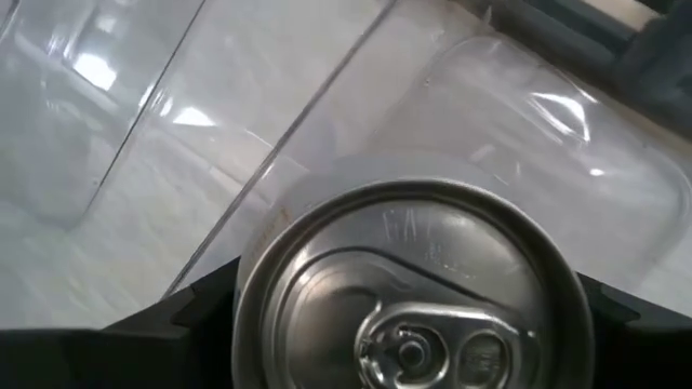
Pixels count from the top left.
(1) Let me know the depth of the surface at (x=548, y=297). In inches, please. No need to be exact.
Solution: around 3 inches
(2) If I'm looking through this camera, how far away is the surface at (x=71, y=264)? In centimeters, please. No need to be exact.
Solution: around 22 centimeters
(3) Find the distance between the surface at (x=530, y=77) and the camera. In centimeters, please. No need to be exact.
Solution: around 18 centimeters
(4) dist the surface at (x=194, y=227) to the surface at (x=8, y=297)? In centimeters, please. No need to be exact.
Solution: around 14 centimeters
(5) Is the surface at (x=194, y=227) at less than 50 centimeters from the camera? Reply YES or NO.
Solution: YES
